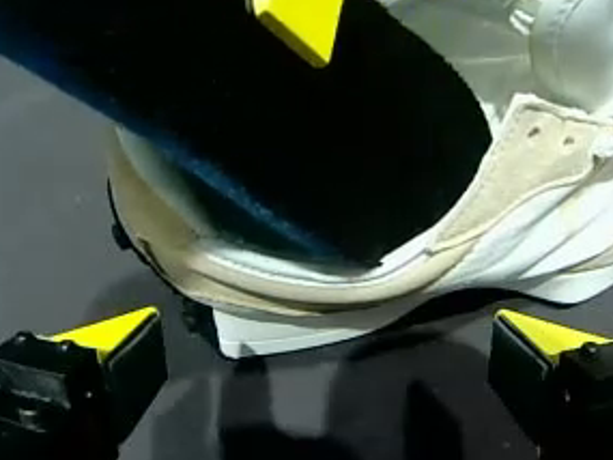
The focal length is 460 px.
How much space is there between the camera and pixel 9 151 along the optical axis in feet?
0.84

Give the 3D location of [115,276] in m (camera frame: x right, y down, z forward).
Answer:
(-0.096, 0.026, 0.215)

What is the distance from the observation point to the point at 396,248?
0.12m

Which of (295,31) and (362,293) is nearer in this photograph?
(295,31)

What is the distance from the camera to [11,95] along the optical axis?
0.28 meters

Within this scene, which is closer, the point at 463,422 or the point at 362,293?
the point at 362,293

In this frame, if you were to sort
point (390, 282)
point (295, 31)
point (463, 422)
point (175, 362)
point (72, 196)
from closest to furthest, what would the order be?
point (295, 31) < point (390, 282) < point (463, 422) < point (175, 362) < point (72, 196)

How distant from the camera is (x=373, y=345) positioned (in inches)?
7.53

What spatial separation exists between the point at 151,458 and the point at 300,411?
72mm

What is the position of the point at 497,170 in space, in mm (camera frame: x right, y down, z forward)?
(49, -14, 108)

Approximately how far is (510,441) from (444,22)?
169mm

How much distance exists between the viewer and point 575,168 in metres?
0.11

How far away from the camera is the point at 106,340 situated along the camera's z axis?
0.10 metres

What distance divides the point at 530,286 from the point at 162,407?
0.539 feet

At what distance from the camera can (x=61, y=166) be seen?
0.808 feet

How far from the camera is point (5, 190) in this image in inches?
9.63

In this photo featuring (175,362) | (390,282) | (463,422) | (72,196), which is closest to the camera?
(390,282)

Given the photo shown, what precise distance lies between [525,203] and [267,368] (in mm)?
127

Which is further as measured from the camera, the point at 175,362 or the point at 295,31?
the point at 175,362

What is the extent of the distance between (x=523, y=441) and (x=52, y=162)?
0.954 feet

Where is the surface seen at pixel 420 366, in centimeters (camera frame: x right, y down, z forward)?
(4.7, 6.0, 18.5)

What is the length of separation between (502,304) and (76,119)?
26.5 centimetres

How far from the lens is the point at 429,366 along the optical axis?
18.4cm
